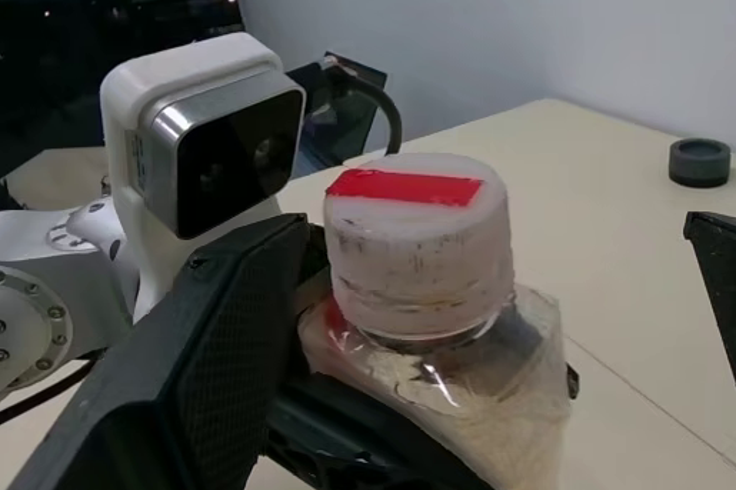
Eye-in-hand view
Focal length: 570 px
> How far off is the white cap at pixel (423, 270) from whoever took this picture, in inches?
About 3.9 in from the camera.
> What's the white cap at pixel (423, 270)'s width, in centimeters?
The white cap at pixel (423, 270): about 3.5 cm.
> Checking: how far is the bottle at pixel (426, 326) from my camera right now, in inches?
That's 4.1 in.
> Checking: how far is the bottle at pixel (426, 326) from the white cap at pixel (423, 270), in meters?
roughly 0.013 m
